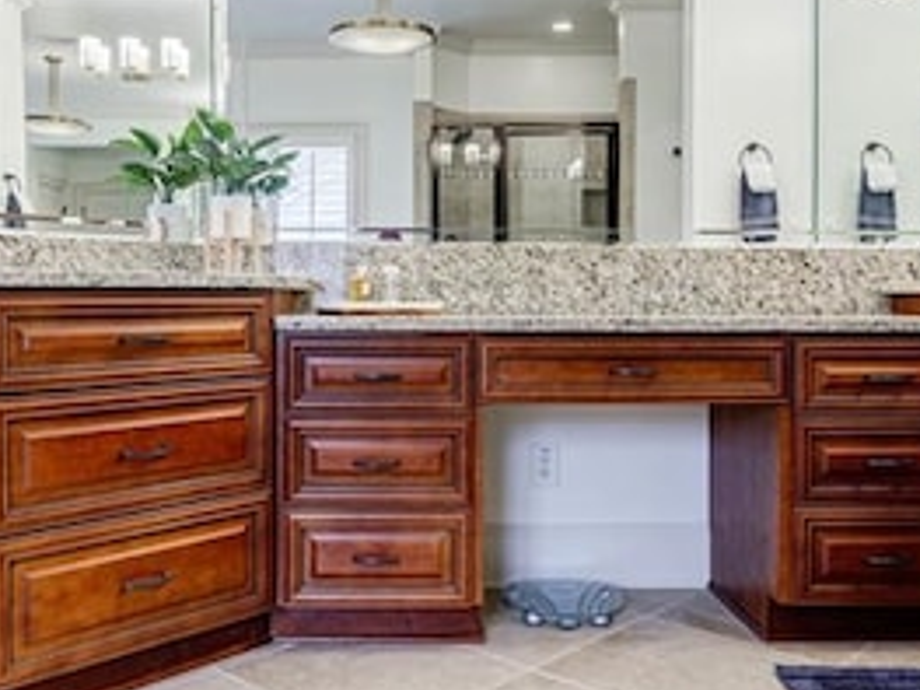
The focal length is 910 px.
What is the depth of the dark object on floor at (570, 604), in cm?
235.7
